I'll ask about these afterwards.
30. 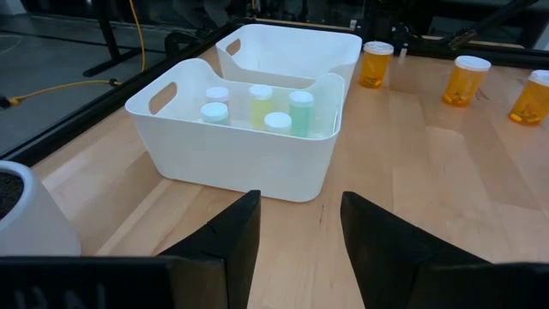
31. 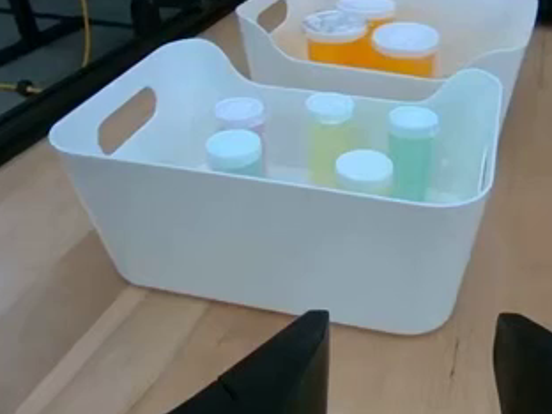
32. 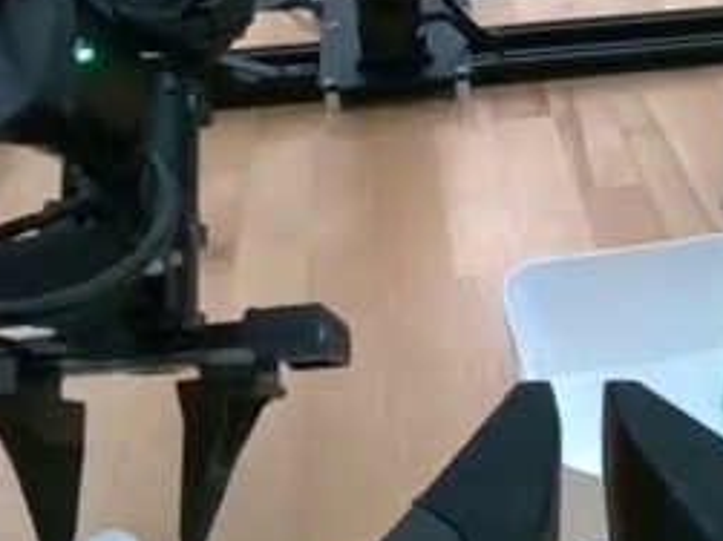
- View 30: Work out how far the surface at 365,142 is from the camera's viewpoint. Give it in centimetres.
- 35.2 centimeters
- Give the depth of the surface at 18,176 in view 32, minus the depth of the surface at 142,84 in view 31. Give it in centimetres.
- 42.4 centimeters
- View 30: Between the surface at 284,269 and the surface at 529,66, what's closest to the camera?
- the surface at 284,269
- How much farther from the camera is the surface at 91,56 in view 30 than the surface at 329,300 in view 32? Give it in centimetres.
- 198.9 centimeters
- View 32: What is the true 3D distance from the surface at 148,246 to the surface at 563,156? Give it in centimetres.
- 42.1 centimeters
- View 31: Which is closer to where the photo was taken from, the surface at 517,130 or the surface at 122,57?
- the surface at 517,130
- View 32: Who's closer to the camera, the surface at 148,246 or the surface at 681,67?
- the surface at 148,246
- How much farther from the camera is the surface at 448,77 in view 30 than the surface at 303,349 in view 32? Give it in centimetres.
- 15.5 centimeters
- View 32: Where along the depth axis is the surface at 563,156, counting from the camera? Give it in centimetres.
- 67.9 centimeters
